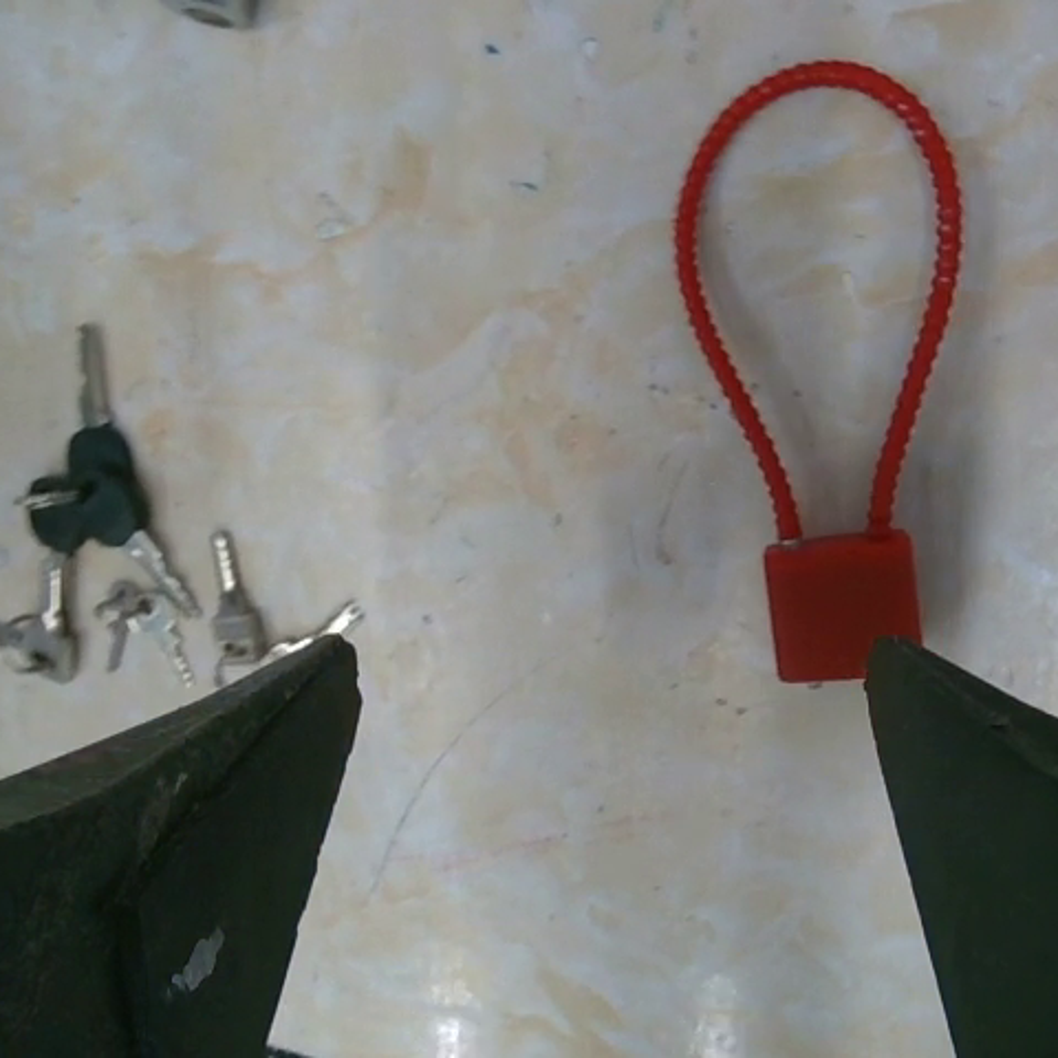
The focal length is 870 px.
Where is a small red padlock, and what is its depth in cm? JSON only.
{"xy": [843, 594], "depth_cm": 19.2}
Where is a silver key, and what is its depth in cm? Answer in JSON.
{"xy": [353, 611], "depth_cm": 25.2}
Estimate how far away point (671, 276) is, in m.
0.210
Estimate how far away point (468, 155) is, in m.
0.219
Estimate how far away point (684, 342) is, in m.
0.212
